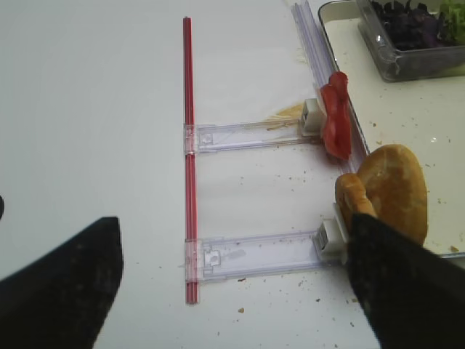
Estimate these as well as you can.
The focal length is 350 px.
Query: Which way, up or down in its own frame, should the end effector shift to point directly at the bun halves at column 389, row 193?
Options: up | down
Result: down
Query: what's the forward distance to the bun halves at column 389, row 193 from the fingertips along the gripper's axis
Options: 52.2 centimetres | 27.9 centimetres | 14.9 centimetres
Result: 14.9 centimetres
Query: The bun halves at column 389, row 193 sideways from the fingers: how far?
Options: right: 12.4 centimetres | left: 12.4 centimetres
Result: right: 12.4 centimetres
